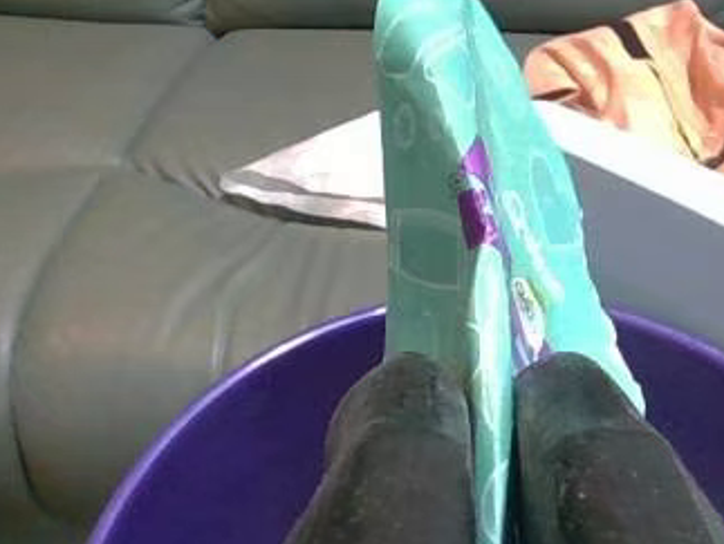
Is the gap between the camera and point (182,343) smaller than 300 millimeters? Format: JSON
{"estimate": false}

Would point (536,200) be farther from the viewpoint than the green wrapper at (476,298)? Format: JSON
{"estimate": true}

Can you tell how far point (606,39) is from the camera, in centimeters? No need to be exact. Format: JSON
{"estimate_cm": 77}

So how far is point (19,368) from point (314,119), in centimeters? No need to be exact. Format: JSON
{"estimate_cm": 32}

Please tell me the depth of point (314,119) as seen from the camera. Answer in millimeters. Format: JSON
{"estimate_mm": 771}

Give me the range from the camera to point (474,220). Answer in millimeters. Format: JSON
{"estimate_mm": 104}

